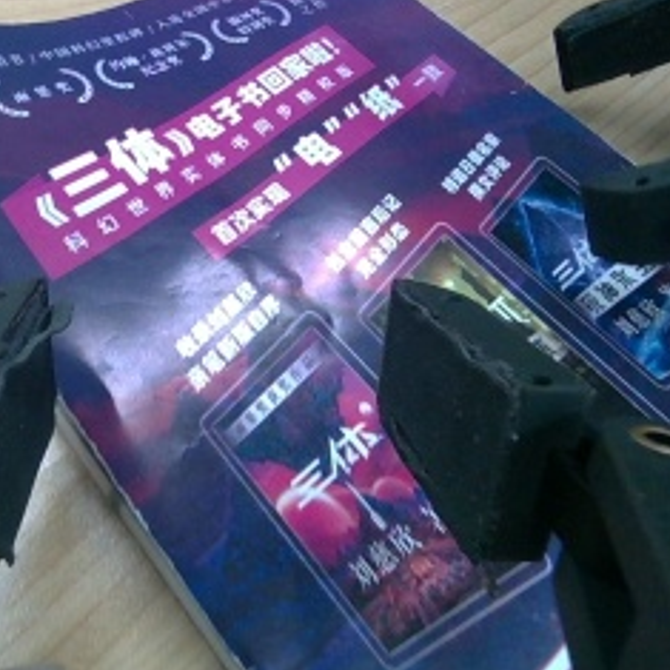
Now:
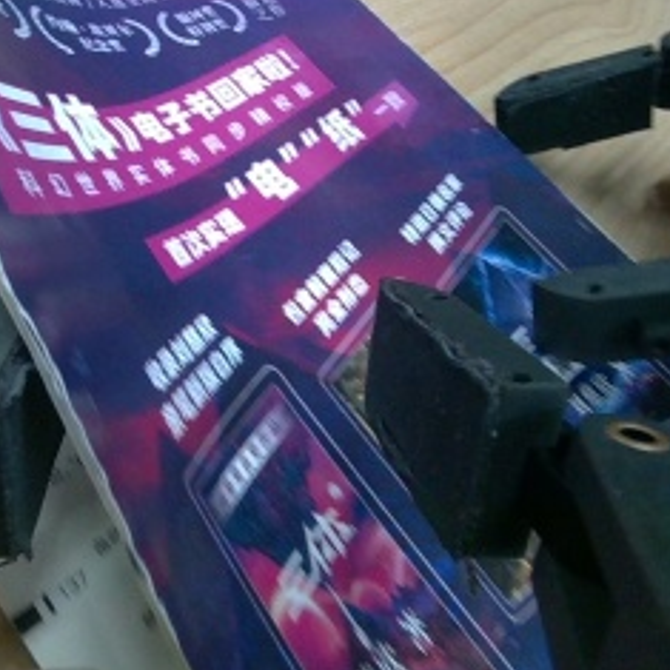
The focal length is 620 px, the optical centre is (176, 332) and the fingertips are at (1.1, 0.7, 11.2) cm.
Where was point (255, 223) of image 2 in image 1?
[300, 190]
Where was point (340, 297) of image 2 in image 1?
[381, 244]
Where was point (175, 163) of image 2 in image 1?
[226, 153]
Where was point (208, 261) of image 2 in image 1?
[253, 232]
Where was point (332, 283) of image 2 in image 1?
[373, 233]
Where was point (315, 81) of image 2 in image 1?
[355, 62]
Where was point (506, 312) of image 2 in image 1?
[548, 248]
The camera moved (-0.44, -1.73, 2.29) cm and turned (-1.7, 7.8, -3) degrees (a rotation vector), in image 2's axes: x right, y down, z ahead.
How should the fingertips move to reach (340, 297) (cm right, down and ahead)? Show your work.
Same point in image 1: (381, 244)
Lens distortion: small
With the camera's turn undone = (381, 244) rotated by (1.7, -7.8, 3) degrees = (296, 237)
Disparity in y = 237 - 297 = -60 px
Pixels from centre = 237 - 332 = -95 px
Depth = (focal length * move down - pixels from centre * move ahead) / disparity = (620 * (-1.73) - (-95) * 2.29) / (-60) = (-1072.6 - (-217.55)) / (-60) = -855.05 / (-60) = 14.3 cm
Right of the camera = (x - centre x) * depth / focal length = (340 - 176) * 14.3 / 620 = 3.8 cm
Down from the camera = (y - centre y) * depth / focal length = (297 - 332) * 14.3 / 620 = -0.8 cm
Offset = (right, down, depth) - fingertips = (3.8, -0.8, 14.3) - (1.1, 0.7, 11.2) = (2.7, -1.5, 3.1) cm
Would closing now pinch that exact spot? no
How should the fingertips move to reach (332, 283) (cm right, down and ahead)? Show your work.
Same point in image 1: (373, 233)
Lens distortion: small
With the camera's turn undone = (373, 233) rotated by (1.7, -7.8, 3) degrees = (289, 226)
Disparity in y = 226 - 283 = -57 px
Pixels from centre = 226 - 332 = -106 px
Depth = (focal length * move down - pixels from centre * move ahead) / disparity = (620 * (-1.73) - (-106) * 2.29) / (-57) = (-1072.6 - (-242.74)) / (-57) = -829.86 / (-57) = 14.6 cm
Right of the camera = (x - centre x) * depth / focal length = (332 - 176) * 14.6 / 620 = 3.7 cm
Down from the camera = (y - centre y) * depth / focal length = (283 - 332) * 14.6 / 620 = -1.2 cm
Offset = (right, down, depth) - fingertips = (3.7, -1.2, 14.6) - (1.1, 0.7, 11.2) = (2.6, -1.9, 3.4) cm
Would closing now pinch that exact spot? no
